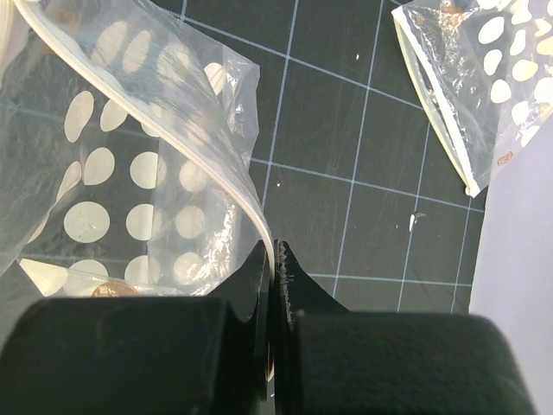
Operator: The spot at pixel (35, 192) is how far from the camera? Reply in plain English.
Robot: Looks like 254 millimetres.
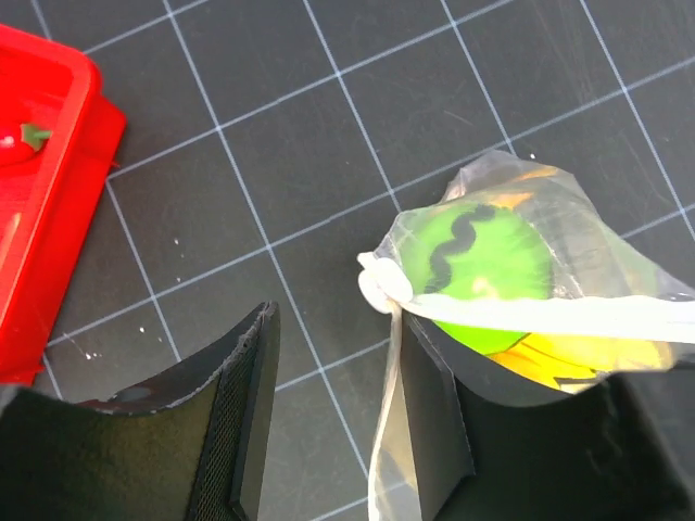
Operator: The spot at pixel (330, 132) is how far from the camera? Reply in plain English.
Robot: Looks like 350 millimetres.
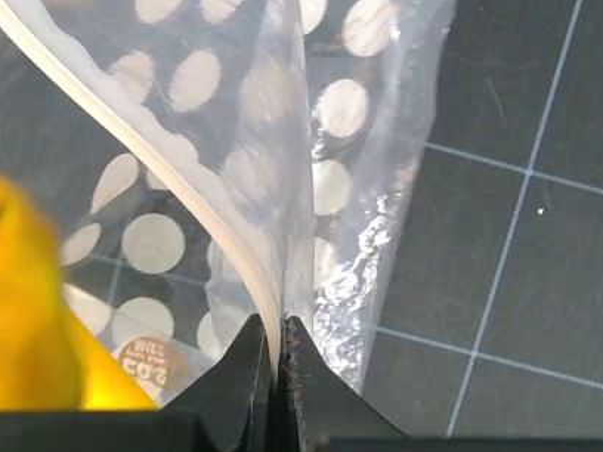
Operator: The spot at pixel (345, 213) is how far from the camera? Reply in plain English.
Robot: Looks like 326 millimetres.
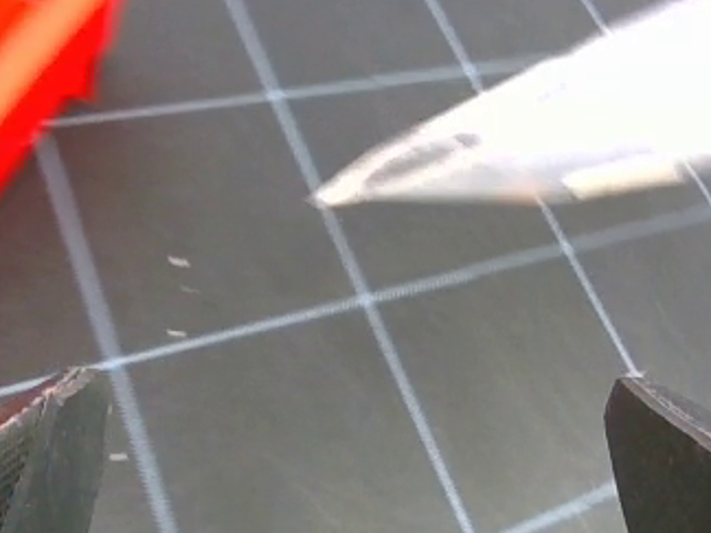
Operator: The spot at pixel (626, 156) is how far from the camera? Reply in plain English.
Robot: Looks like 450 millimetres.
